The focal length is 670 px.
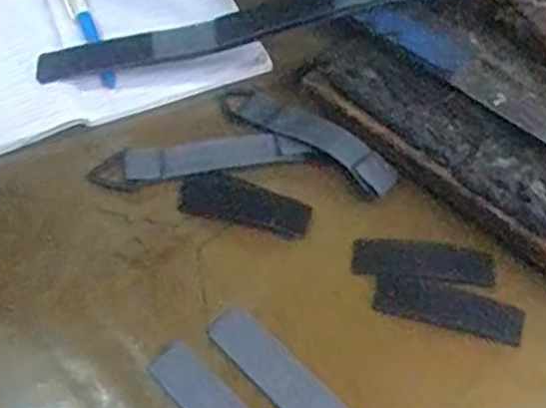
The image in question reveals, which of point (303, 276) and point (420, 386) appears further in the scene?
point (303, 276)

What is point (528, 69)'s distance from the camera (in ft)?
1.376

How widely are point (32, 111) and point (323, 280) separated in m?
0.251

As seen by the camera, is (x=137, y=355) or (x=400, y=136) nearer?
(x=137, y=355)

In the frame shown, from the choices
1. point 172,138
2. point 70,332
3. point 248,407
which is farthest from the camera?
point 172,138

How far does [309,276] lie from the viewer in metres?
0.418

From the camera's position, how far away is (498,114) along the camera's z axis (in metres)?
0.419

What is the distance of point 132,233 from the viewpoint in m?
0.441

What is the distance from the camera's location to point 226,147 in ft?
1.574

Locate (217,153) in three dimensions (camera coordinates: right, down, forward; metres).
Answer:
(-0.040, -0.036, 0.476)

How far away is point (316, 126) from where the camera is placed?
466mm

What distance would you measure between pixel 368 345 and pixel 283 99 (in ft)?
0.621

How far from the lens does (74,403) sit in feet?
1.258

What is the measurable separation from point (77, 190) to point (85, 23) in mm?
163

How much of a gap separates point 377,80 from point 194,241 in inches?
6.42

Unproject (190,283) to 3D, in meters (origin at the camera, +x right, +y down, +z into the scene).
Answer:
(-0.051, 0.050, 0.419)

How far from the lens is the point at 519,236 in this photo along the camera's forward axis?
0.392 meters

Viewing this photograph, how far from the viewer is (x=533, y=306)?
0.388 m

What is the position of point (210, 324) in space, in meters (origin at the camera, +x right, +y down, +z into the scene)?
(-0.038, 0.072, 0.402)

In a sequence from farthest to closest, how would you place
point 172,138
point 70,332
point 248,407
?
point 172,138 → point 70,332 → point 248,407

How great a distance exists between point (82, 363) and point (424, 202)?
23.0 centimetres

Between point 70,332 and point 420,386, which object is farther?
point 70,332

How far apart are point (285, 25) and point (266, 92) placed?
0.164 feet
